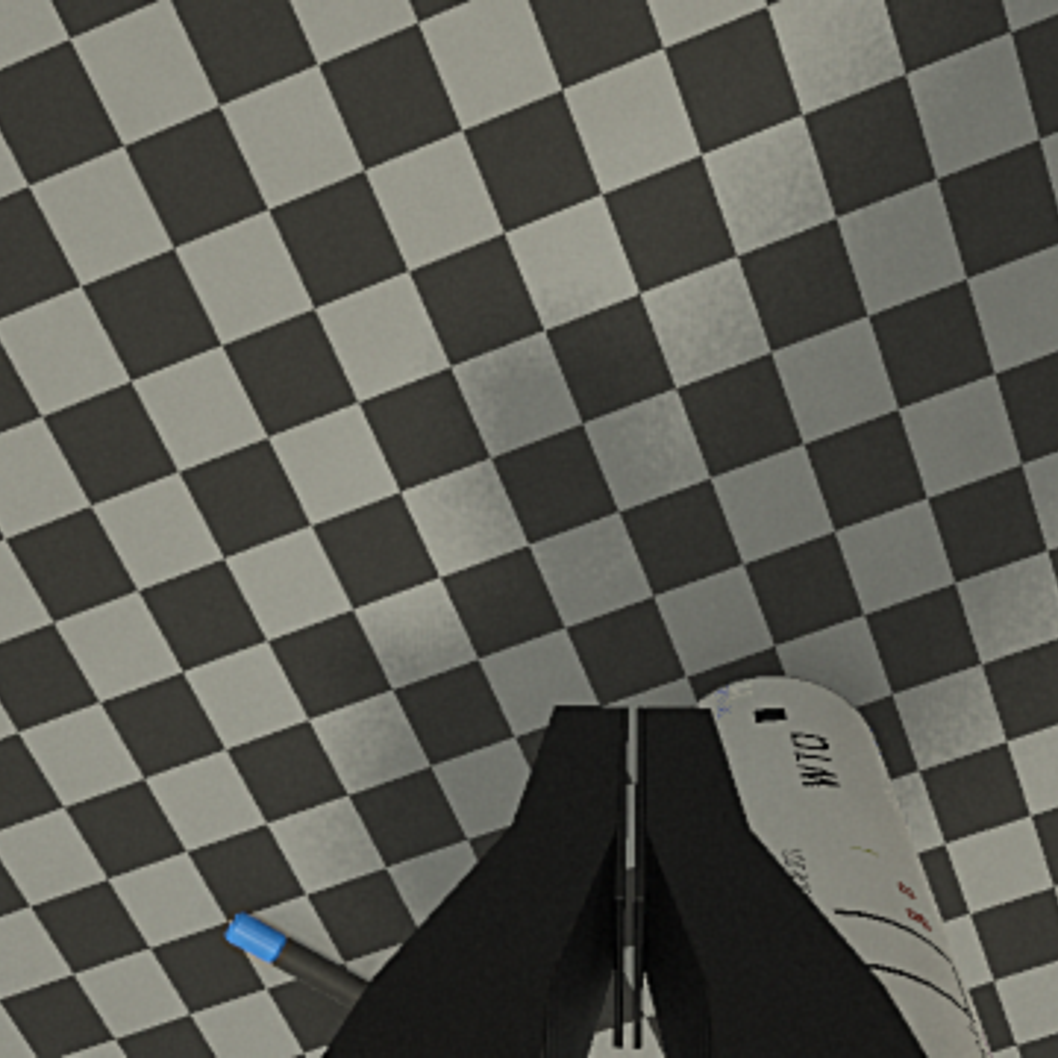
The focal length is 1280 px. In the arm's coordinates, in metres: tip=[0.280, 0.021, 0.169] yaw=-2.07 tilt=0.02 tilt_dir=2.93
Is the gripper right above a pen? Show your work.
Pen: pixel (295, 959)
Where the gripper would land: (632, 389)
Error right in the picture: about -0.084 m
Error up in the picture: about -0.145 m
Picture right, in the arm's axes = (cos(yaw), sin(yaw)) = (cos(-2.07), sin(-2.07)) = (-0.479, -0.878)
Picture up, in the arm's axes = (-sin(yaw), cos(yaw)) = (0.878, -0.479)
Move = error right * picture right + error up * picture up = -0.084 * (-0.479, -0.878) + (-0.145) * (0.878, -0.479) = (-0.087, 0.143) m
Target = tip + move = (0.280, 0.021) + (-0.087, 0.143) = (0.193, 0.164) m
Distance to move = sqrt((-0.087)^2 + 0.143^2) = 0.167 m
Lined up (within 0.02 m)? 0.167 >= 0.02, so no
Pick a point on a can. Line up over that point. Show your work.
Can: pixel (847, 844)
Where the gripper would land: (632, 389)
Error right in the picture: about 0.039 m
Error up in the picture: about -0.068 m
Picture right, in the arm's axes = (cos(yaw), sin(yaw)) = (cos(-2.07), sin(-2.07)) = (-0.479, -0.878)
Picture up, in the arm's axes = (-sin(yaw), cos(yaw)) = (0.878, -0.479)
Move = error right * picture right + error up * picture up = 0.039 * (-0.479, -0.878) + (-0.068) * (0.878, -0.479) = (-0.078, -0.002) m
Target = tip + move = (0.280, 0.021) + (-0.078, -0.002) = (0.202, 0.019) m
Distance to move = sqrt((-0.078)^2 + (-0.002)^2) = 0.078 m
Lined up already (within 0.02 m)? 0.078 >= 0.02, so no
